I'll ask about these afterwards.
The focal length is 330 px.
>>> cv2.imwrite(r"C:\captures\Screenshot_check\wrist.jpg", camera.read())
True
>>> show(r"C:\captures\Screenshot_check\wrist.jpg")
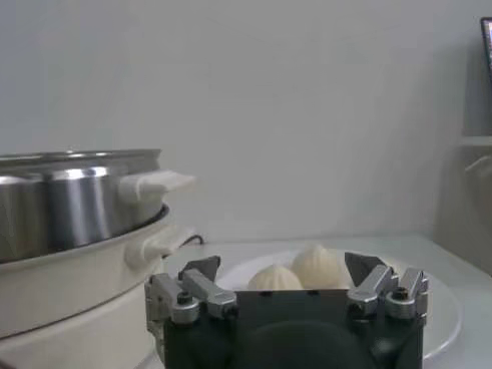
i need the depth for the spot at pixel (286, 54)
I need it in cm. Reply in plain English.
68.7 cm from the camera.

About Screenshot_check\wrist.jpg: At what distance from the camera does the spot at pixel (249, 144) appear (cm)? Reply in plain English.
Somewhere near 71.3 cm.

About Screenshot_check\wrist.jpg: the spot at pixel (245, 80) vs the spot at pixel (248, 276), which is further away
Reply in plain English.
I'd go with the spot at pixel (245, 80).

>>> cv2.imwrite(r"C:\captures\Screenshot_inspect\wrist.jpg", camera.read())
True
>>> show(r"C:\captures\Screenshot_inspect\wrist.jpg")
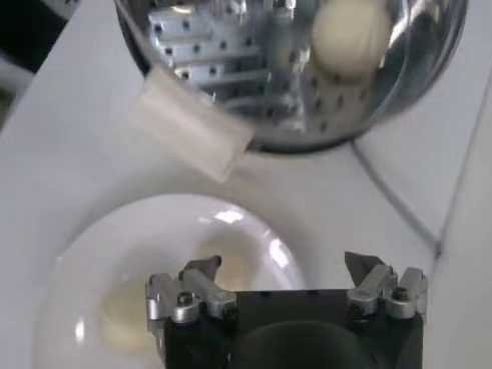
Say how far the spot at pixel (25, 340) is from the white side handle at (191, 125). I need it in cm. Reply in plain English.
Straight line: 33.4 cm.

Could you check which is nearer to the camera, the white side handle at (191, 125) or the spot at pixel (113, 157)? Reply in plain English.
The white side handle at (191, 125) is in front.

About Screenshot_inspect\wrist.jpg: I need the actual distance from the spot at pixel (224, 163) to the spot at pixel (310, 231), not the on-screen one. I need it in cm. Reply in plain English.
About 23.5 cm, straight-line.

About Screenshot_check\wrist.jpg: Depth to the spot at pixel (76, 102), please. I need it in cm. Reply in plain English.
The depth is 66.5 cm.

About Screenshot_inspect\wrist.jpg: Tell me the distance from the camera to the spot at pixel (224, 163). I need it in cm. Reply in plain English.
Its depth is about 24.8 cm.

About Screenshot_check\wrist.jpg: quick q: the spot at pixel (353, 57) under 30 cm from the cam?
No

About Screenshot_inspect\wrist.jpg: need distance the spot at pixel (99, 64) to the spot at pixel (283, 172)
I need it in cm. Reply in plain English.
Looks like 27.6 cm.

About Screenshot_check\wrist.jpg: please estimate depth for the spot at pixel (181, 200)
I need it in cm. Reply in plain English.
I'd say 72.1 cm.

